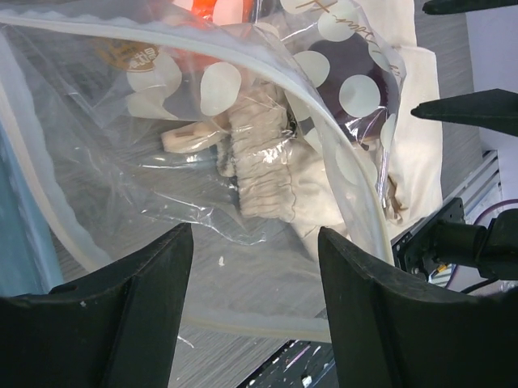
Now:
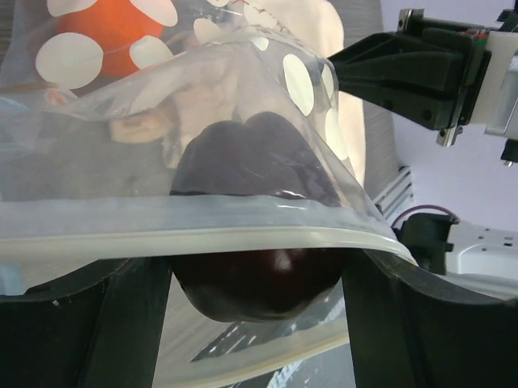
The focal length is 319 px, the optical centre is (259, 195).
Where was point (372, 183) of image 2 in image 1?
[451, 174]
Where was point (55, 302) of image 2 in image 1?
on the gripper
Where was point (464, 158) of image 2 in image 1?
out of view
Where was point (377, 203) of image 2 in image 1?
[457, 195]
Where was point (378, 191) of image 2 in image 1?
[458, 182]
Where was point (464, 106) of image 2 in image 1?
out of view
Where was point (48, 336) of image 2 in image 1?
on the gripper
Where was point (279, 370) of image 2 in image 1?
hidden
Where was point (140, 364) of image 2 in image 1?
on the gripper
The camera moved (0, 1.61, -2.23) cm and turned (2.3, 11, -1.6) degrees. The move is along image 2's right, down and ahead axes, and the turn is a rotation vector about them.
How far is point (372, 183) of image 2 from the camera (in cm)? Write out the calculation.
In image 1: (451, 174)
Lens distortion: small
Corrected for the turn = (451, 174) rotated by (-2.3, -11, 1.6) degrees = (375, 192)
Disparity in y = 192 − 183 = 9 px, too small to triangulate
Depth by eye ≈ 61.1 cm
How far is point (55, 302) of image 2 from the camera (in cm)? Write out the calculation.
In image 1: it moves with the camera, so can't triangulate
Depth by eye ≈ 6.0 cm
